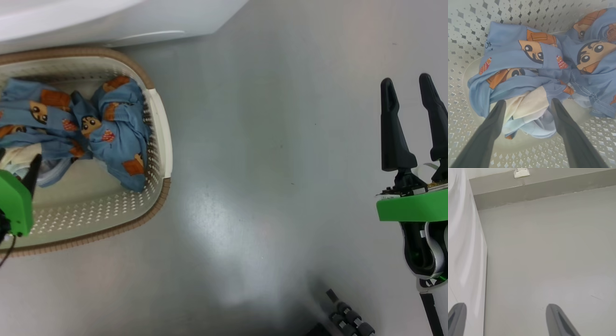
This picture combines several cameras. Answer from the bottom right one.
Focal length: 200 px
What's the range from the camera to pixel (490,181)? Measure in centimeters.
107.3

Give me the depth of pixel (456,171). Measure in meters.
0.449

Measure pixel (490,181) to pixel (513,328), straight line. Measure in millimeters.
826

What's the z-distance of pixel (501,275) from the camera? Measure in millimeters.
618

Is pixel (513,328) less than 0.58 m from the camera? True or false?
True

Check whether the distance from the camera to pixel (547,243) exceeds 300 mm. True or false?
True

